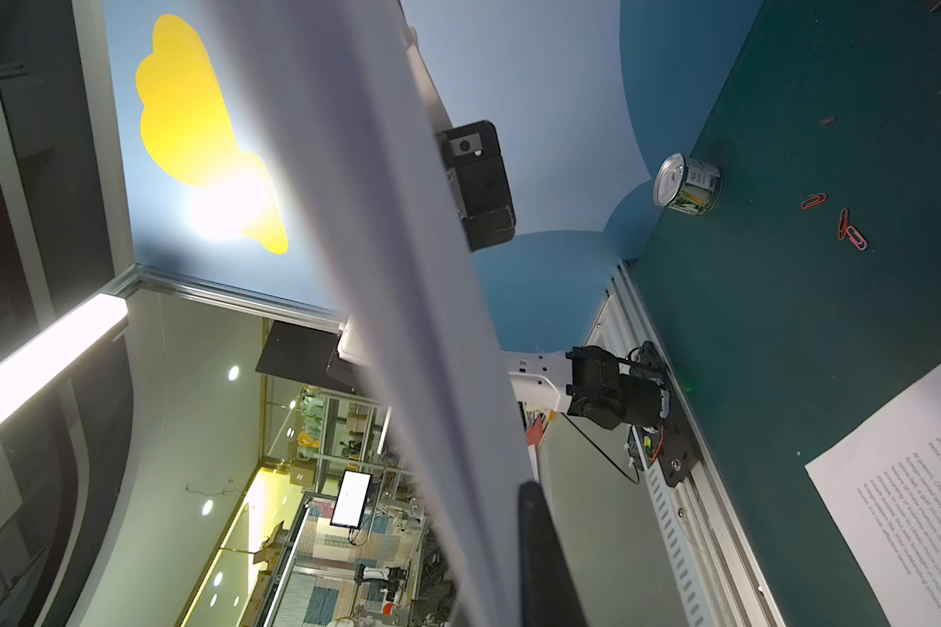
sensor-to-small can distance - 60.1 centimeters
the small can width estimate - 9.2 centimeters
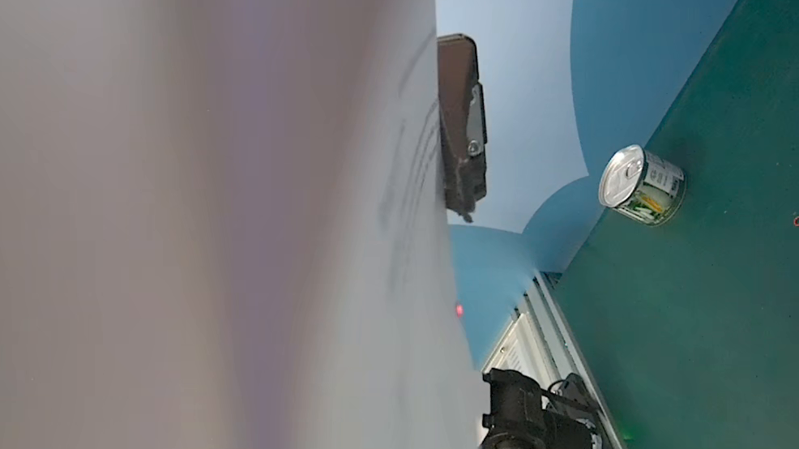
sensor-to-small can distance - 62.2 centimeters
